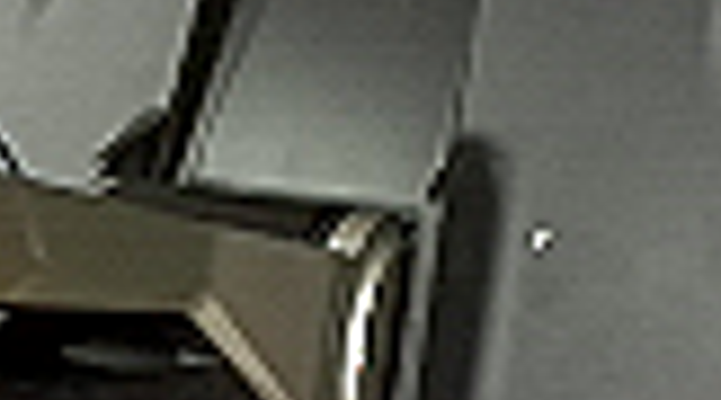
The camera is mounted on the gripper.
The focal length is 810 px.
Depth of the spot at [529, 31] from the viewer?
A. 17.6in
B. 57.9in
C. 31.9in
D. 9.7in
A
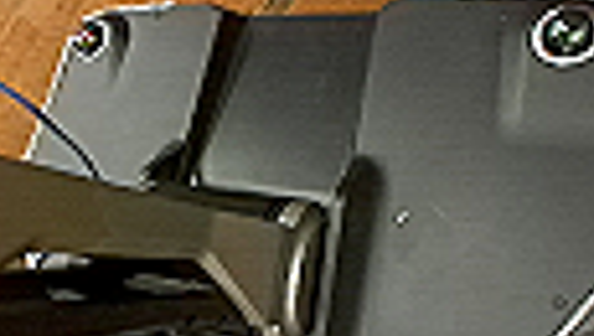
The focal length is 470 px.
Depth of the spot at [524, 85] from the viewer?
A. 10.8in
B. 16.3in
B
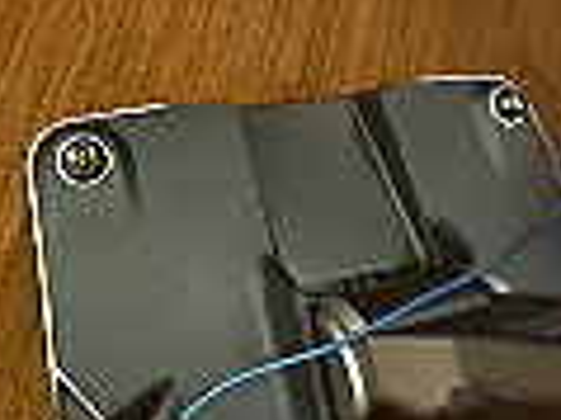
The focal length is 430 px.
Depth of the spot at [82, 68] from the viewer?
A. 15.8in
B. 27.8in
B
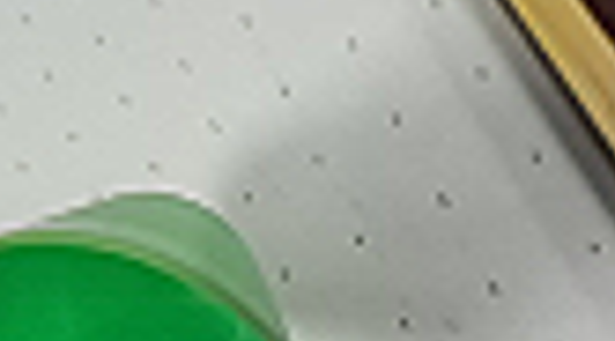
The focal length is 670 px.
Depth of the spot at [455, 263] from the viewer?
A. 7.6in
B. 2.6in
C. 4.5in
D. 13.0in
A
